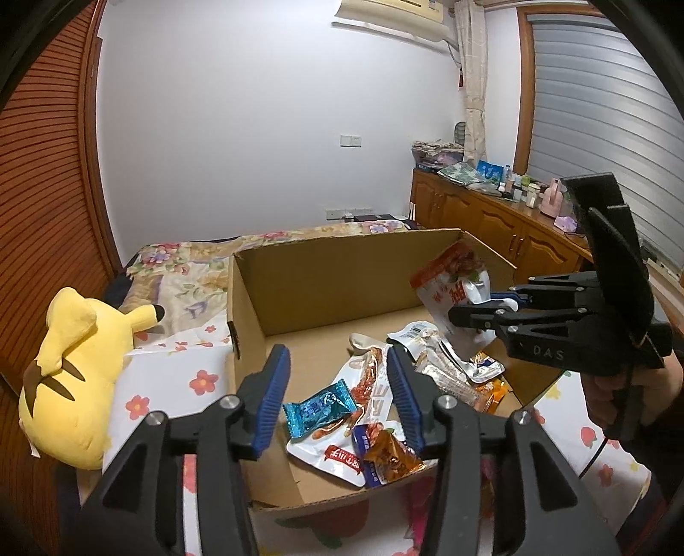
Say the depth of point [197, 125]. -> 1.34 m
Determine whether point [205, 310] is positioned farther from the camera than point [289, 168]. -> no
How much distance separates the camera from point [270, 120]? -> 1.51 m
